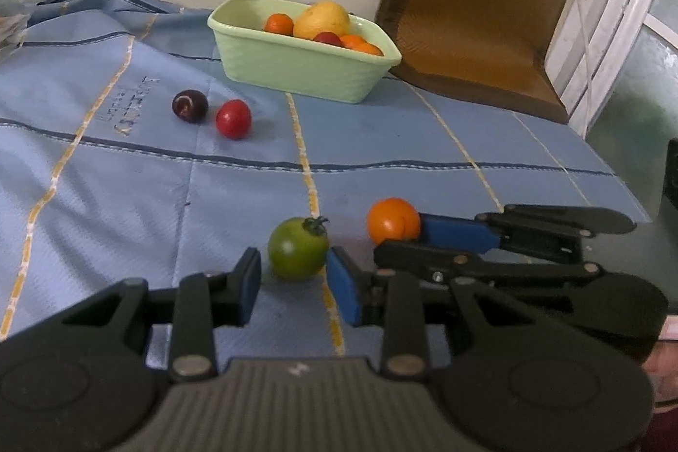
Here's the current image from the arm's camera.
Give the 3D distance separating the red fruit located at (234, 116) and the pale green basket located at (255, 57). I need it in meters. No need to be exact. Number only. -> 0.08
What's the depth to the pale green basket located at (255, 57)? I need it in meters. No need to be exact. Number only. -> 0.29
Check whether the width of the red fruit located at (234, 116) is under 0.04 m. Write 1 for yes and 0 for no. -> 1
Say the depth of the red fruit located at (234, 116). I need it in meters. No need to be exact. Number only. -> 0.24
